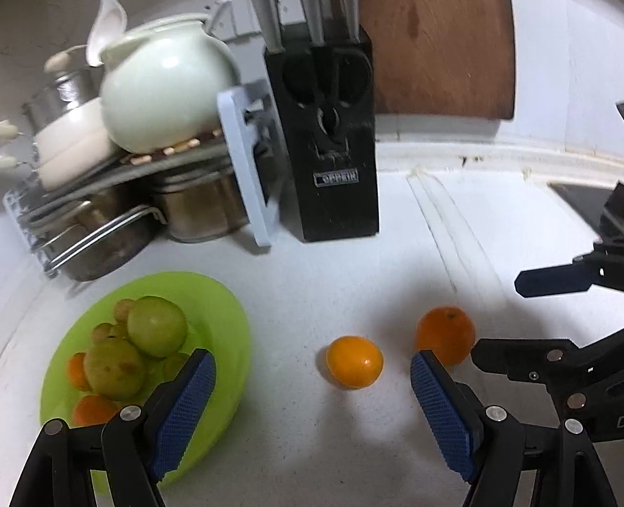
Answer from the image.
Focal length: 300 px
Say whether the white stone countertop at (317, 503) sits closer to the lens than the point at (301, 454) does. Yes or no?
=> Yes.
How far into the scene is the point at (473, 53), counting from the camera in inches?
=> 12.0 in.
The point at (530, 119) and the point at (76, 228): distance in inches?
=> 27.2 in.
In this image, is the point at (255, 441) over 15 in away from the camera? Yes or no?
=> No.
